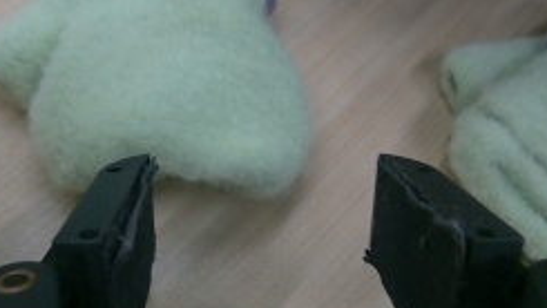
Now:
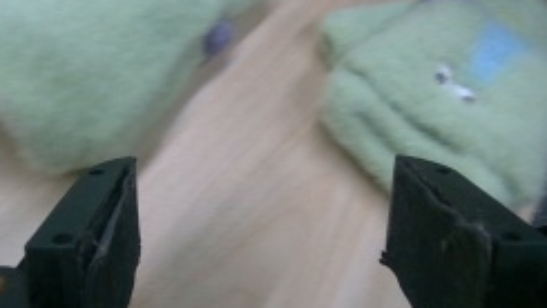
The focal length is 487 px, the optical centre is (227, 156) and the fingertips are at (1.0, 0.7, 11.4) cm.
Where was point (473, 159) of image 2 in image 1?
out of view
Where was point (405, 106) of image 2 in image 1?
out of view
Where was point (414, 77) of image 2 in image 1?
out of view
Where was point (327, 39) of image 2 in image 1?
[452, 77]
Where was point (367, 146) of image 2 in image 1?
[502, 199]
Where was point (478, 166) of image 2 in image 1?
out of view
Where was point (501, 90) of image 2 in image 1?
out of view
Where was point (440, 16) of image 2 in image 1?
out of view
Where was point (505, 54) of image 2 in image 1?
out of view
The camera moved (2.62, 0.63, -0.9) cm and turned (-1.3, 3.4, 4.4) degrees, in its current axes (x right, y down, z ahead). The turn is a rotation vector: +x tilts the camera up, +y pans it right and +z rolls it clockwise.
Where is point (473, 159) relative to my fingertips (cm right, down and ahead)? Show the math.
Match in image 1: out of view, so can't triangulate
Estimated depth: about 13.9 cm
Right of the camera = (x - centre x) * depth / focal length = (473 - 227) * 13.9 / 487 = 7.0 cm
Down from the camera = (y - centre y) * depth / focal length = (159 - 156) * 13.9 / 487 = 0.1 cm
From the fingertips = (right, down, depth) - fingertips = (7.0, 0.1, 13.9) - (1.0, 0.7, 11.4) = (6.0, -0.6, 2.5) cm
Is that point where the fingertips would close? no
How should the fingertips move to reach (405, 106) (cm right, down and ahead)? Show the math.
Match in image 1: out of view, so can't triangulate
Estimated depth: about 14.5 cm
Right of the camera = (x - centre x) * depth / focal length = (405 - 227) * 14.5 / 487 = 5.3 cm
Down from the camera = (y - centre y) * depth / focal length = (106 - 156) * 14.5 / 487 = -1.5 cm
From the fingertips = (right, down, depth) - fingertips = (5.3, -1.5, 14.5) - (1.0, 0.7, 11.4) = (4.3, -2.2, 3.1) cm
Is that point where the fingertips would close? no
